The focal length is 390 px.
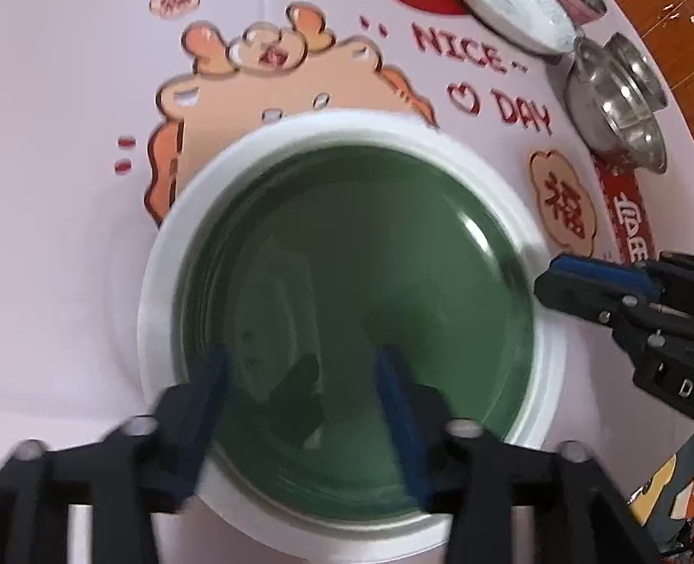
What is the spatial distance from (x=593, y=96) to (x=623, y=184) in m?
0.114

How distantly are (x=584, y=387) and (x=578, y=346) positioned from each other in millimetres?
31

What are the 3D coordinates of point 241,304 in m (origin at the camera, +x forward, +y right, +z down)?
(0.164, -0.046, 0.010)

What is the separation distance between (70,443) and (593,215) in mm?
387

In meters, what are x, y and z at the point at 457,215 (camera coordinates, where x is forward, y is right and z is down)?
(0.207, 0.062, -0.036)

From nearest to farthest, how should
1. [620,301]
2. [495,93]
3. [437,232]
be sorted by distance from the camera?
[620,301] < [437,232] < [495,93]

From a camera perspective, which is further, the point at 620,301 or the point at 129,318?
the point at 129,318

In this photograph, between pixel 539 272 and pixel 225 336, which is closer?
pixel 225 336

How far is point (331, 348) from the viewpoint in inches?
6.87

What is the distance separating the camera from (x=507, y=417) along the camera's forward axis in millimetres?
194

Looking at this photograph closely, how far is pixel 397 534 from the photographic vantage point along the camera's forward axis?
154 millimetres

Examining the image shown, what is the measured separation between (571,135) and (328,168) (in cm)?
25.6

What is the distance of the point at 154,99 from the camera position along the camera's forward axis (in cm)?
17.4

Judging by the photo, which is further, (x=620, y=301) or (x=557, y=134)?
(x=557, y=134)

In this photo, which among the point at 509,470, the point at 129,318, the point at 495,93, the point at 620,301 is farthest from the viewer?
the point at 495,93

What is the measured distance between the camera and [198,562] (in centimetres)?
13.9

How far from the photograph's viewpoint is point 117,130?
0.164 m

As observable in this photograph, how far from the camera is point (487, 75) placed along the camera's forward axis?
0.879 ft

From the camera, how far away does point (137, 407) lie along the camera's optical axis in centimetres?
14.6

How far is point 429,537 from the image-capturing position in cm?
15.9

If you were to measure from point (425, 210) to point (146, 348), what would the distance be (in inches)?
5.94

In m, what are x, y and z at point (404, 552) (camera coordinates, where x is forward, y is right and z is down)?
(0.153, 0.032, 0.131)

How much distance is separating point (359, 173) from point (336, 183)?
13 mm
